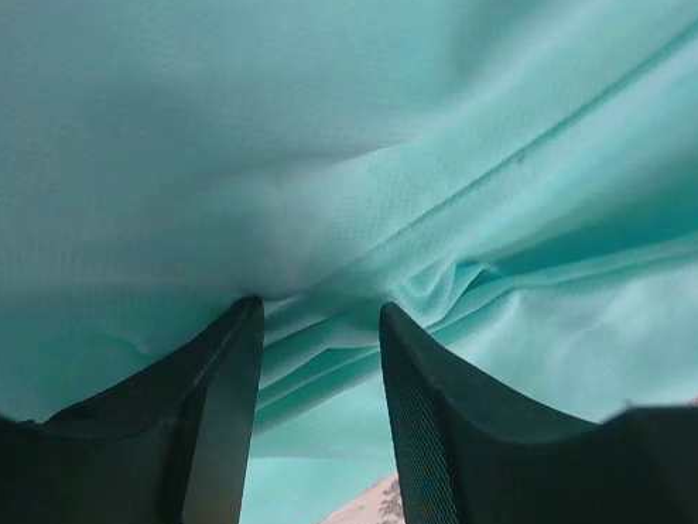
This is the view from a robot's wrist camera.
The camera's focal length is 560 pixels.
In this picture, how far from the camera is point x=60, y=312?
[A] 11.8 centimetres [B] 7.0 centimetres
A

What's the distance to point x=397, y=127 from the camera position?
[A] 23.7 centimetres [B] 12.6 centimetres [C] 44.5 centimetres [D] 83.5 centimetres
B

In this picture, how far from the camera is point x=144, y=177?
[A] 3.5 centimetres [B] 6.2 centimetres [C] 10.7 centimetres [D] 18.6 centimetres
C

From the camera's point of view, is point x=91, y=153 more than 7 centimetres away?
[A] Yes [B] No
A

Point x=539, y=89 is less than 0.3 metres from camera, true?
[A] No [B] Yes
B

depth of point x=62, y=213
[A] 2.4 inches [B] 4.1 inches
B

